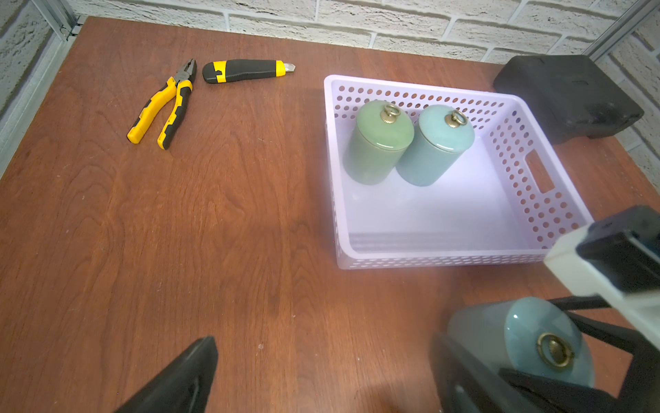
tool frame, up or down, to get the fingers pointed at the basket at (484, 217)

Down

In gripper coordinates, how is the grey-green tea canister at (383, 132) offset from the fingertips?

Right by 7.4cm; up by 3.9cm; forward by 24.1cm

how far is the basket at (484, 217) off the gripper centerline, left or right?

Right by 25.7cm

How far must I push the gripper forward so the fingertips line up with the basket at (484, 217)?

Around 26.6cm

